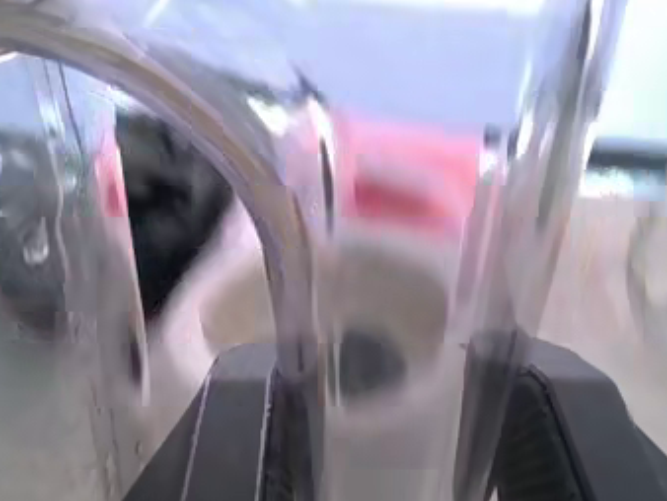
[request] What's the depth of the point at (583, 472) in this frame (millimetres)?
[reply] The depth is 66 mm.
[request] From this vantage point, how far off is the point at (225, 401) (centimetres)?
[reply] Roughly 7.3 cm.
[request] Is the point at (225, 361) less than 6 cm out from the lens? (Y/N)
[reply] N
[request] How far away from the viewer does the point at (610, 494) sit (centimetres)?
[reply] It's 6.4 cm away.
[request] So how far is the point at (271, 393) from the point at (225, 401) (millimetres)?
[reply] Roughly 5 mm in a straight line.
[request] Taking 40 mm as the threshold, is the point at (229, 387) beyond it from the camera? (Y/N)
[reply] Y
